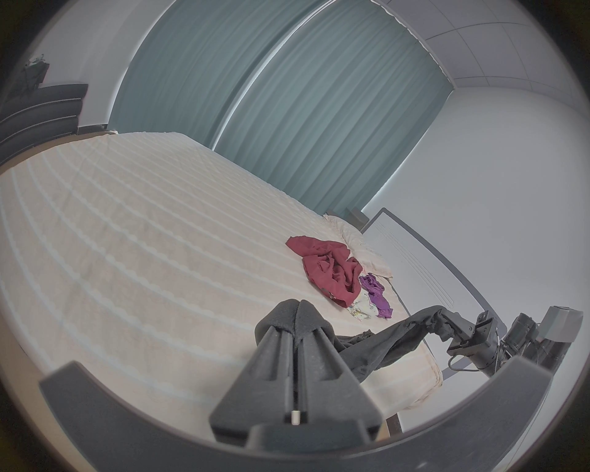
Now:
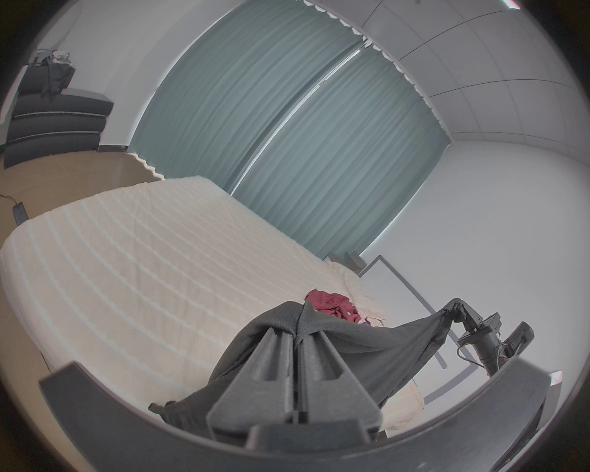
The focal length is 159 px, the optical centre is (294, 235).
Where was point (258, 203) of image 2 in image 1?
[244, 156]
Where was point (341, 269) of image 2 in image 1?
[339, 222]
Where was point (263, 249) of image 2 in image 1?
[238, 190]
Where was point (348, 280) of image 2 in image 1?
[347, 232]
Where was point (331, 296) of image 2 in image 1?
[323, 243]
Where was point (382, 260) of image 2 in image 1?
[386, 212]
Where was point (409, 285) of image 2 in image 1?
[418, 237]
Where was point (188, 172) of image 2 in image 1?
hidden
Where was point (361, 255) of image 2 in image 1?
[363, 211]
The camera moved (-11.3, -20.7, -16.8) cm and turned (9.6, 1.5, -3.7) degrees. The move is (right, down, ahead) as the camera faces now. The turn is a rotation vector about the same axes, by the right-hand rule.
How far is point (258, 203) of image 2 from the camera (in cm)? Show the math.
Same point in image 1: (244, 156)
Lens distortion: too large to triangulate
Depth ≈ 172.2 cm
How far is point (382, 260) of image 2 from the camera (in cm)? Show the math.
Same point in image 1: (386, 212)
Lens distortion: too large to triangulate
Depth ≈ 167.7 cm
